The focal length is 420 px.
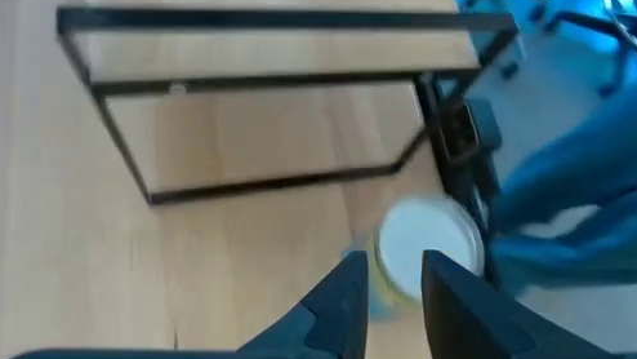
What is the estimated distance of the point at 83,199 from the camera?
31.1 cm

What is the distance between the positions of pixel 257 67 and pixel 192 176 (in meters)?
0.153

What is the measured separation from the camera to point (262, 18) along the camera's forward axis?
6.95 inches

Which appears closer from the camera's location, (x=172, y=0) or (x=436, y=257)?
(x=436, y=257)

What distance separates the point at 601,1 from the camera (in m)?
1.667

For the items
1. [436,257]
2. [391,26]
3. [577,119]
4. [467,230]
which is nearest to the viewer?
[436,257]

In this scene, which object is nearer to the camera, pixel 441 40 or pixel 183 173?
pixel 441 40

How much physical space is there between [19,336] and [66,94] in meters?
0.177

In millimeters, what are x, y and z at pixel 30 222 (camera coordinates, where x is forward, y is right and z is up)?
(297, -195, -30)

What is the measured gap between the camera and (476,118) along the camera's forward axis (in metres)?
0.339

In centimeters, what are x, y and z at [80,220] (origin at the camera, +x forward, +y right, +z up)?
(30.5, -16.6, -2.9)

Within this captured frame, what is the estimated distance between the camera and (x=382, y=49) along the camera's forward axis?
0.227m

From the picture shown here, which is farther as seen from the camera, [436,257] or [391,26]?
[391,26]

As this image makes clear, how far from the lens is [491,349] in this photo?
0.195ft

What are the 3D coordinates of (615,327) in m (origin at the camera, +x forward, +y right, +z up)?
(1.222, 0.945, -0.469)

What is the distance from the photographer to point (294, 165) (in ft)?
1.165

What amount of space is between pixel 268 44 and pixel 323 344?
0.585ft

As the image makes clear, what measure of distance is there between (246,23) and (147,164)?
19.2cm

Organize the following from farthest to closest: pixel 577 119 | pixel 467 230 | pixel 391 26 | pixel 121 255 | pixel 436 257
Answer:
pixel 577 119, pixel 121 255, pixel 467 230, pixel 391 26, pixel 436 257

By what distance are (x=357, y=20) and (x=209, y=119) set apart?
0.655 ft

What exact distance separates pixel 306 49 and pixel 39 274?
23.0 centimetres

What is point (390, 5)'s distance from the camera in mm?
241

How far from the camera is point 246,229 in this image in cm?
32.6
